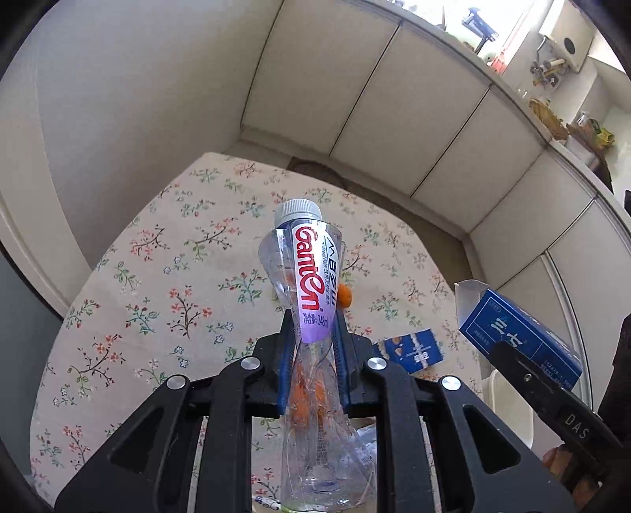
1. Estimate the depth separation of the spot at pixel <451, 183> relative to the spot at pixel <221, 100>. Use centimeters.
Around 30.4 centimeters.
2. Estimate the depth separation of the spot at pixel <379, 196> relative to the spot at pixel <165, 191>. Use centimeters.
Around 73.3 centimeters.
3. Estimate the depth separation of the spot at pixel <449, 178> relative to the spot at pixel <144, 390>. Use centimeters.
Around 72.8 centimeters.
